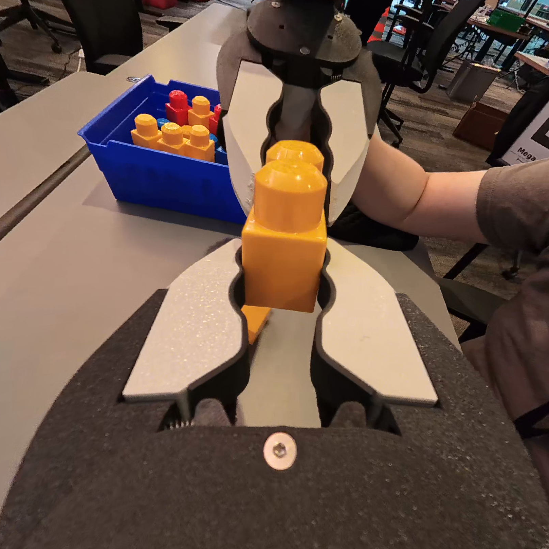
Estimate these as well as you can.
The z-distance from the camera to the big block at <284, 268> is 4.2 in.
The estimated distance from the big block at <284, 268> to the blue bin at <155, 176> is 12.3 in.
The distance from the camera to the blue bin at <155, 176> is 13.7 in.
